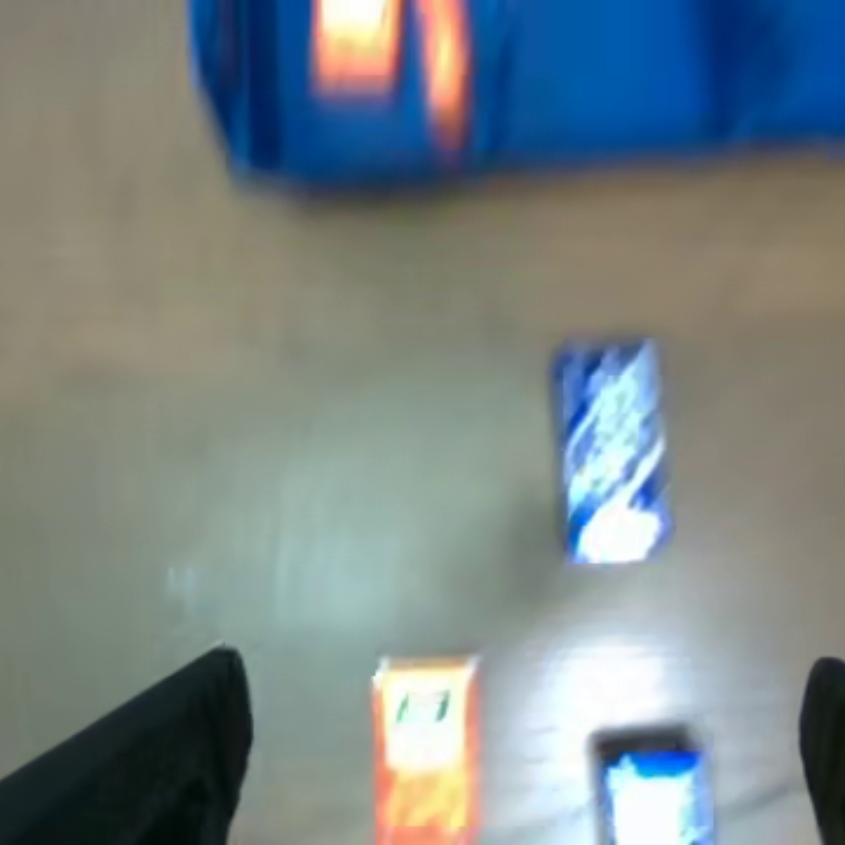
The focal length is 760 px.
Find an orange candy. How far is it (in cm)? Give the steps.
Position in the image: (426, 749)
Opposite edges: (375, 751), (480, 749)
Size in pixels = √((480 − 375)² + (751 − 749)²) = 105 px
Actual size ≈ 3.9 cm
Depth = focal length × actual size ÷ size in pixels = 760 × 3.9 ÷ 105 = 28.2 cm
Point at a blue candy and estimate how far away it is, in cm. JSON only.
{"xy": [611, 451], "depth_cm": 27.4}
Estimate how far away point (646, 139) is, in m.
0.304
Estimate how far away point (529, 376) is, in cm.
30.0
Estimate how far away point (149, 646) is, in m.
0.285
